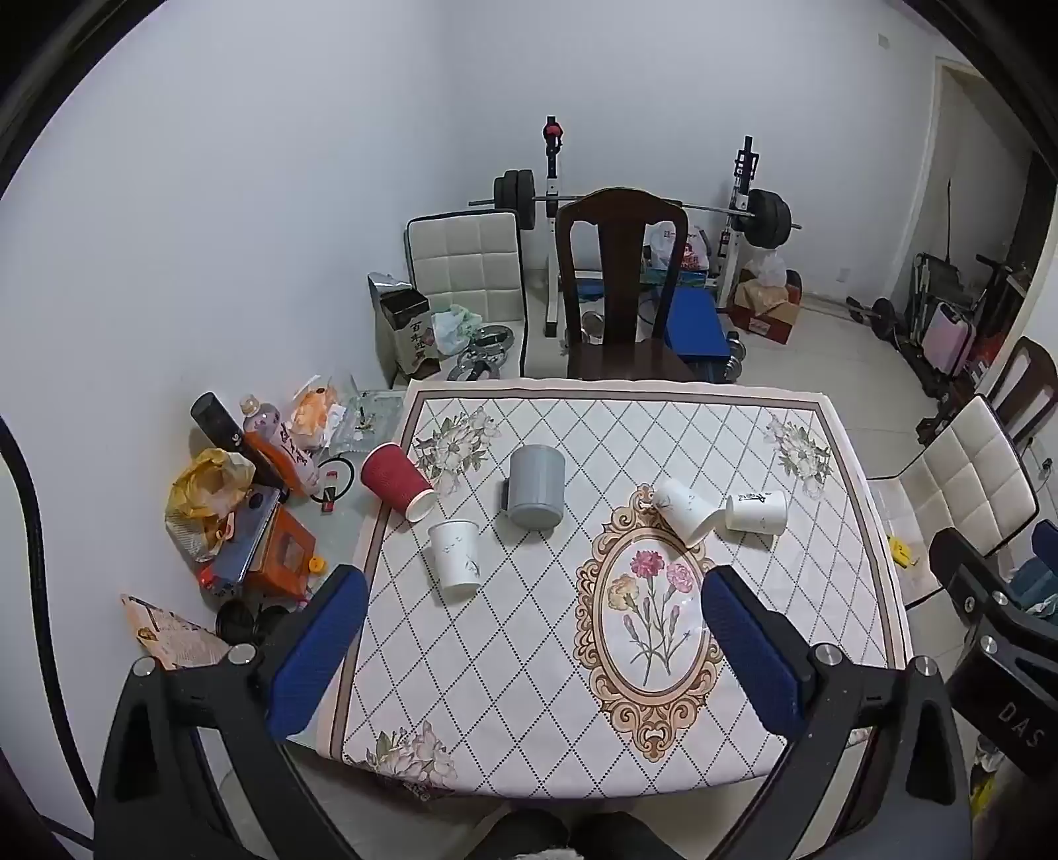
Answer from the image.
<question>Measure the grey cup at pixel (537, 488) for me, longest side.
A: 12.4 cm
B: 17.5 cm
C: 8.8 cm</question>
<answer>A</answer>
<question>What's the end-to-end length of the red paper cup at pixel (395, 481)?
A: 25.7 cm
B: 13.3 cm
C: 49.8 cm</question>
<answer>B</answer>
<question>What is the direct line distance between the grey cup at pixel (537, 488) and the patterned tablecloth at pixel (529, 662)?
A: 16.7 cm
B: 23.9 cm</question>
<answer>B</answer>
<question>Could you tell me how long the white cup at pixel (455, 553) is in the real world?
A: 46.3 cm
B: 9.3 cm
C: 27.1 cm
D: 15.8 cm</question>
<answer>B</answer>
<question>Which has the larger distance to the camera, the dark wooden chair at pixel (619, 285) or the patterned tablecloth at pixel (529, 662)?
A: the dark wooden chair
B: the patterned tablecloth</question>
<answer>A</answer>
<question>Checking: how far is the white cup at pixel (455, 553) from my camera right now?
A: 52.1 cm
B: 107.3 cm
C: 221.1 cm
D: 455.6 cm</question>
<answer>A</answer>
